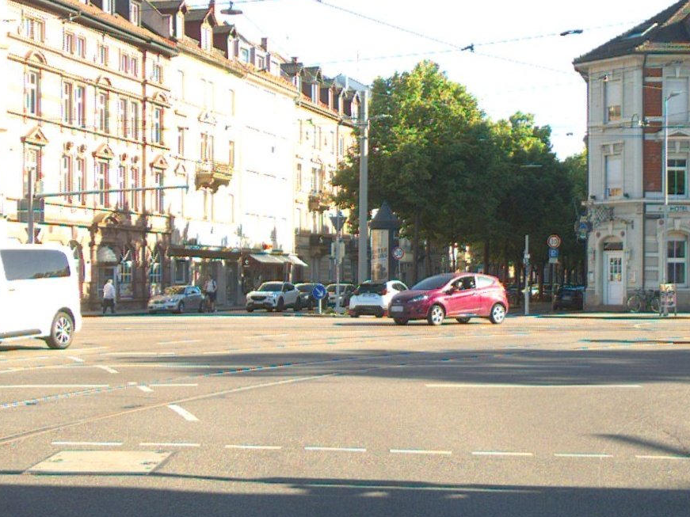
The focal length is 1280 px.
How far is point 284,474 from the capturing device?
30.3 feet

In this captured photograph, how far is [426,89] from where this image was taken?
7100cm

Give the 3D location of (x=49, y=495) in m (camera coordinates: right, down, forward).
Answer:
(-1.91, 1.46, 8.30)

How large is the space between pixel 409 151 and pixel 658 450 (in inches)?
2197

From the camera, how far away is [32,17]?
61.7 metres

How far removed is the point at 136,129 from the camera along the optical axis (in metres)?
73.1

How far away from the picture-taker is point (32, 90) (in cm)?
6211

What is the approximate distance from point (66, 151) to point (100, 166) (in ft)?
13.0

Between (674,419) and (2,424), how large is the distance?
6.77 metres

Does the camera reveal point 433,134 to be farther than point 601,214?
Yes

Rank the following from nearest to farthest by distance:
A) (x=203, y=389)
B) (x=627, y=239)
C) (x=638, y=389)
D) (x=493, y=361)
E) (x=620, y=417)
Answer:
1. (x=620, y=417)
2. (x=203, y=389)
3. (x=638, y=389)
4. (x=493, y=361)
5. (x=627, y=239)

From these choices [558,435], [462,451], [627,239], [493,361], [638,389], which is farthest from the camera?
[627,239]

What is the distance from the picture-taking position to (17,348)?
23.9m

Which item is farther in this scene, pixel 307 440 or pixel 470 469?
pixel 307 440

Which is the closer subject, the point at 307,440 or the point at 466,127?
the point at 307,440

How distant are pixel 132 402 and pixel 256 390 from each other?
2.01 metres

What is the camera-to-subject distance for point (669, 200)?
57.4 m

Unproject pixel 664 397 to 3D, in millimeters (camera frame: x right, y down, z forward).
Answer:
(3852, 1602, 15340)

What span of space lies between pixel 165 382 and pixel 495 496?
8.68 m

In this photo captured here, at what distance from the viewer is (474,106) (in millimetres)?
69814

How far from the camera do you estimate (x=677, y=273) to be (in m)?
58.0

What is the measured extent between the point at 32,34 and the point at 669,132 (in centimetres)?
3036

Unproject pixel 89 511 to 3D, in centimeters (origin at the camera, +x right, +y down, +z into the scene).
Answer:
(-157, 149, 791)
